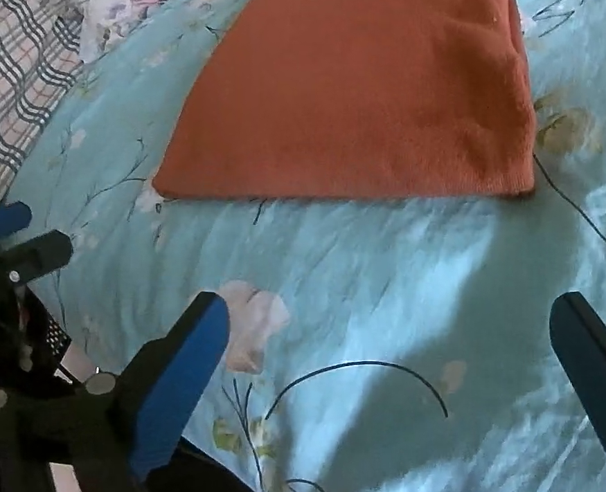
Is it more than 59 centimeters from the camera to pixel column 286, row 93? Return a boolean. False
